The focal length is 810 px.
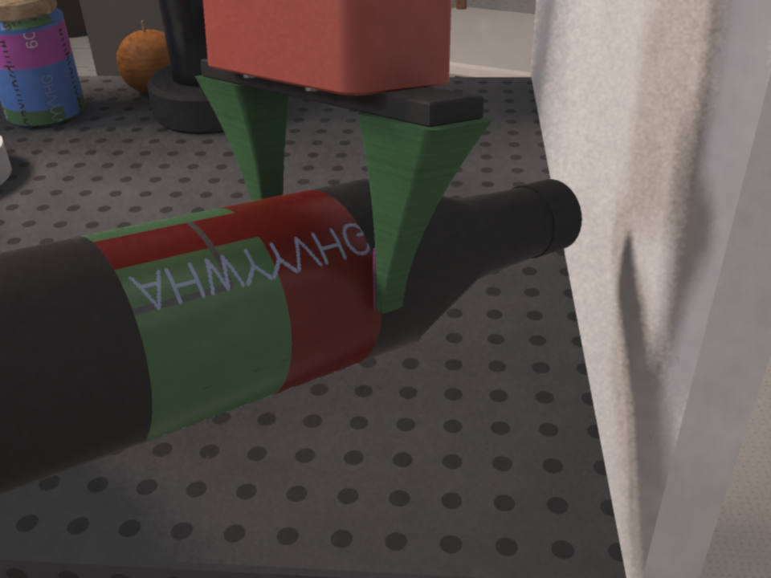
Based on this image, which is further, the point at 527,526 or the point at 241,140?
the point at 527,526

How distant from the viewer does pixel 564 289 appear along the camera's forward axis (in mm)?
483

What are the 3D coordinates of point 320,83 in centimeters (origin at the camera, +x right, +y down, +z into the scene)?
(-1.7, -5.4, 21.3)

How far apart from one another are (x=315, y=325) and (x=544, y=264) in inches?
11.80

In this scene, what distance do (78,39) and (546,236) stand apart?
3.61 metres

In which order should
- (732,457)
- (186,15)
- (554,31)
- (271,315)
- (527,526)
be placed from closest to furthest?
1. (271,315)
2. (732,457)
3. (527,526)
4. (554,31)
5. (186,15)

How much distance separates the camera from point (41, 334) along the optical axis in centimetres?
18.8

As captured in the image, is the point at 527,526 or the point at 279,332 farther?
the point at 527,526

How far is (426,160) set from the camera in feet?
0.67

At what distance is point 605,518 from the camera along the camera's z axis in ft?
1.13

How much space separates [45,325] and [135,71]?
594 millimetres

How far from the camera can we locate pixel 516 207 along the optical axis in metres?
0.31

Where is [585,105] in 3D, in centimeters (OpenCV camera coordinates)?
(11.1, -10.2, 45.0)

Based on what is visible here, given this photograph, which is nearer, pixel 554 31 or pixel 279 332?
pixel 279 332

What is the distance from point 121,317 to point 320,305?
2.24 inches

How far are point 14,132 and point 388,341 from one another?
1.844 feet

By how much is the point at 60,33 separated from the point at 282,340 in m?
0.56

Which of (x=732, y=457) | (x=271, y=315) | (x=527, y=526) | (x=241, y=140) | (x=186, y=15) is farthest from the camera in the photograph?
(x=186, y=15)

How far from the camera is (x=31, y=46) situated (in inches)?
25.86

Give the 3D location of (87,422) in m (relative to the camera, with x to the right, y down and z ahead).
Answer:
(-0.072, 0.033, 0.196)

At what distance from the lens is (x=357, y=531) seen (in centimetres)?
34.2

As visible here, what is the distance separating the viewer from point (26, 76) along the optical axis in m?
0.67

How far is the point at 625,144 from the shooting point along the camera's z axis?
342 millimetres
